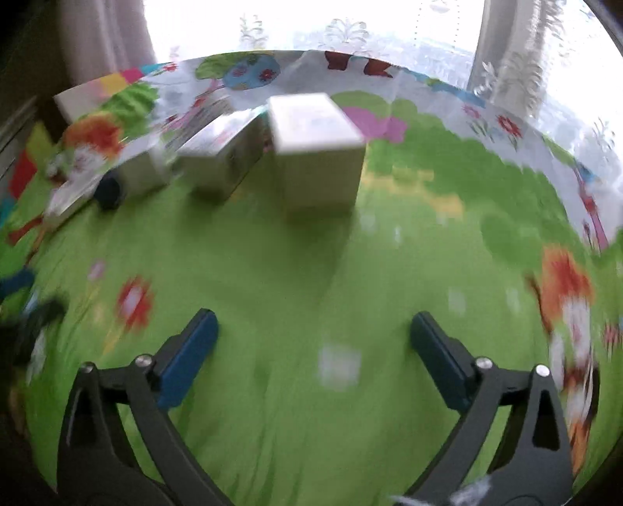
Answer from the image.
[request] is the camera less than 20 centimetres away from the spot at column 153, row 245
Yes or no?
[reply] yes
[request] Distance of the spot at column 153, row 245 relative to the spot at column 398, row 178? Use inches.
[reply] 7.7 inches
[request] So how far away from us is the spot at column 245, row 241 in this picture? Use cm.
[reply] 14.6 centimetres
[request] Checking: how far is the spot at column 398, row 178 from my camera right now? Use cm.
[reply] 18.5 centimetres
